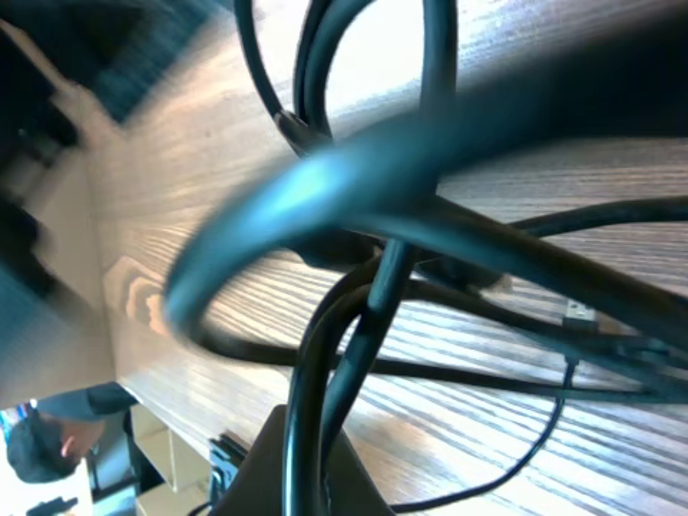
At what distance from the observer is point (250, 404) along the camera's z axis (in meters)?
0.455

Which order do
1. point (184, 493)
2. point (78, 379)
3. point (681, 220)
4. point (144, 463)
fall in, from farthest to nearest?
point (144, 463), point (184, 493), point (78, 379), point (681, 220)

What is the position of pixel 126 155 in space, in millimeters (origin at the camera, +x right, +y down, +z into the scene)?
(-287, -135, 589)

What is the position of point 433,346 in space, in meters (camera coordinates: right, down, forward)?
(0.053, 0.053, 0.283)

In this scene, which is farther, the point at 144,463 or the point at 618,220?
the point at 144,463

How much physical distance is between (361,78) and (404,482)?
0.874ft

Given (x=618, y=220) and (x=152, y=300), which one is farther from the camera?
(x=152, y=300)

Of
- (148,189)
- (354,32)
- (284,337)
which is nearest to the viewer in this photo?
(354,32)

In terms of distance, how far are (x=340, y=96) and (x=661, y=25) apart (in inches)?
6.78

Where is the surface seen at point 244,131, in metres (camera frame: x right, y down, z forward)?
(-0.085, -0.108, 0.389)

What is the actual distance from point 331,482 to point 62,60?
15.0 cm

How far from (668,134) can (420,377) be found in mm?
179

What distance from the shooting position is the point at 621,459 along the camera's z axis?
21.8 cm

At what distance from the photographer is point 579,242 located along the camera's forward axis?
217 mm

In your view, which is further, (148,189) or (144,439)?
(144,439)

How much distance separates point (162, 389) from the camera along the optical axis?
623 millimetres

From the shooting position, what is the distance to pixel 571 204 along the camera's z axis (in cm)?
21.6

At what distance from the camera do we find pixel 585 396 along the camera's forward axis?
22.5 centimetres

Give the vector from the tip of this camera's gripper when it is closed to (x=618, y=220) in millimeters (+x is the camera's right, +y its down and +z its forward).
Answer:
(123, -51, 110)

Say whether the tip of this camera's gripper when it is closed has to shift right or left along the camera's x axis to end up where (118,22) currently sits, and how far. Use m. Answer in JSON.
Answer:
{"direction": "left", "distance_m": 0.059}

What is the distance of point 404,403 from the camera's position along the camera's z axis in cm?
30.6

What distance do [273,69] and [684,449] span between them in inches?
12.97

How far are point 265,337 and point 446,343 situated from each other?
0.190 metres

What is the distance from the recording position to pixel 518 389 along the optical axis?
249mm

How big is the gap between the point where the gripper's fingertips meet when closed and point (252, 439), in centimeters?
40.3

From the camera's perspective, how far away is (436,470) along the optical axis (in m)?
0.296

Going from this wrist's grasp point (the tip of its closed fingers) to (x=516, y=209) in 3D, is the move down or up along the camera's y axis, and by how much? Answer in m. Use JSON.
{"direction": "up", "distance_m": 0.058}
